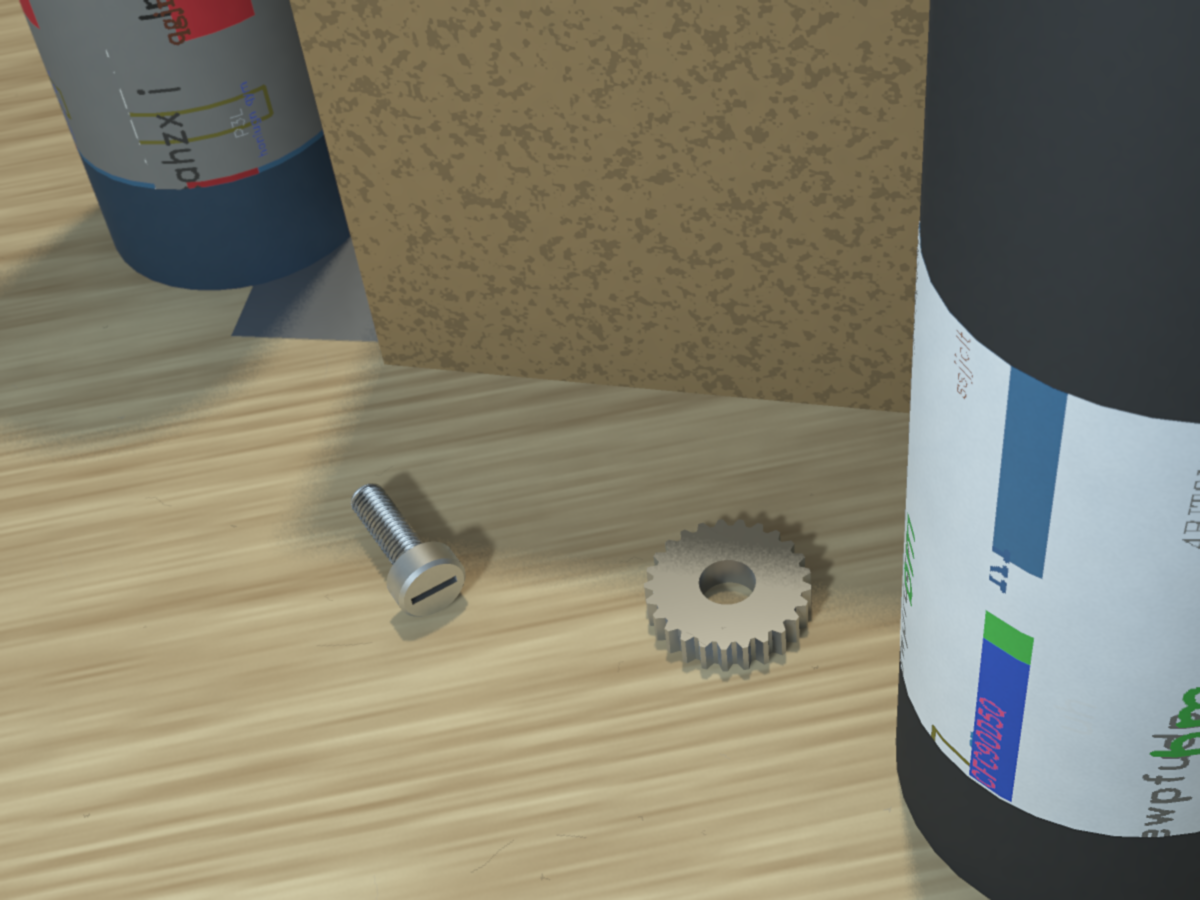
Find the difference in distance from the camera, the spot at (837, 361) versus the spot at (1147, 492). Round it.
Roughly 20cm.
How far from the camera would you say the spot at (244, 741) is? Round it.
Roughly 42cm.
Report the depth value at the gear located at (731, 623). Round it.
Roughly 42cm.
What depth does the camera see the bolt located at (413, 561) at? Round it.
Roughly 43cm.
